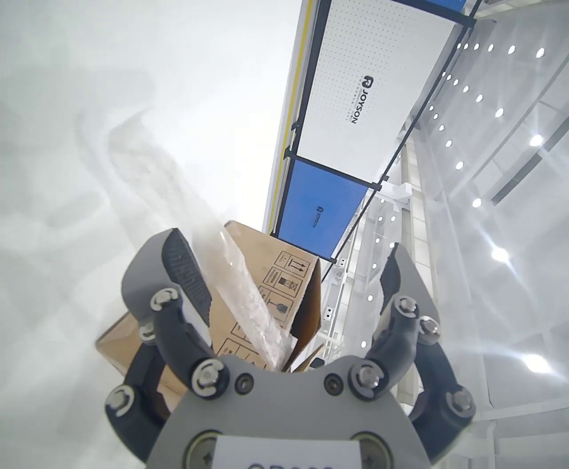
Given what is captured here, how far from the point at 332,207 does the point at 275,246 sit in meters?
2.526

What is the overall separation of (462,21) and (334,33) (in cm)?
94.5

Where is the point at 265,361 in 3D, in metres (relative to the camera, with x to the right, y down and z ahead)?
(-0.025, 0.126, 0.207)

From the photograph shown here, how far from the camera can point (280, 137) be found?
213.0 centimetres

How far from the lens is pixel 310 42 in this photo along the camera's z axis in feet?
5.769

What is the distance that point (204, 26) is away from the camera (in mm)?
160

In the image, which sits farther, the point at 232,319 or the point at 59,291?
the point at 232,319

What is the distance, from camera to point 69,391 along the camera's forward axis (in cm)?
17.0

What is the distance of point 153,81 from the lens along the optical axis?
0.471 feet

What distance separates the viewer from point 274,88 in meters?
0.317

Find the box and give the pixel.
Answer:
(275, 276)

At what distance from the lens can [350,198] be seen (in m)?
2.609

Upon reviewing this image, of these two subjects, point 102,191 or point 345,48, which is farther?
point 345,48

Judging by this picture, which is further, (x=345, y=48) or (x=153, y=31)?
(x=345, y=48)

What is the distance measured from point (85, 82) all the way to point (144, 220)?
0.111 m

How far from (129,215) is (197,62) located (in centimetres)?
14.0

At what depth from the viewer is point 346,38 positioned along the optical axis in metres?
1.634

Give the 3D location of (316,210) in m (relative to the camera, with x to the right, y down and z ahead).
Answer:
(0.355, -0.332, 2.896)
